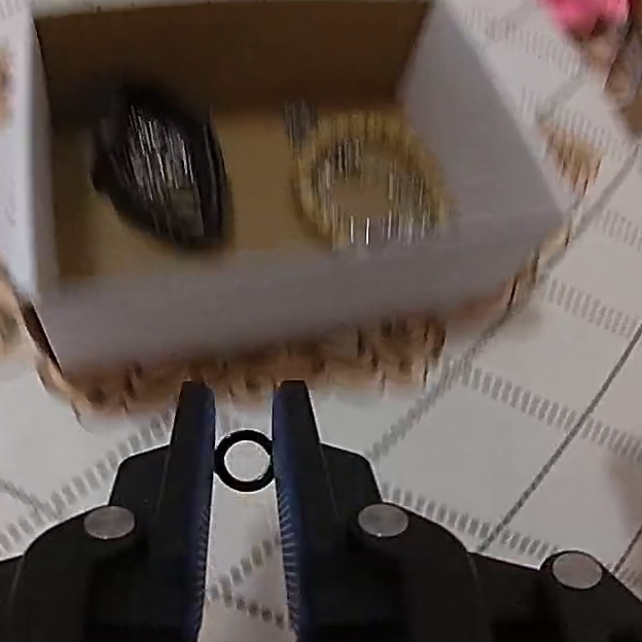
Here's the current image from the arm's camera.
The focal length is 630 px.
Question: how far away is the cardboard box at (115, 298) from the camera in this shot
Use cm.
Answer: 17.0 centimetres

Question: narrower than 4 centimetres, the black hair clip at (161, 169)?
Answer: no

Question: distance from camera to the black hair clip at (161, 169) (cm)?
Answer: 25.6 centimetres

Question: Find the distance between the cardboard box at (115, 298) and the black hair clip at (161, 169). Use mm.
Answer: 97 millimetres

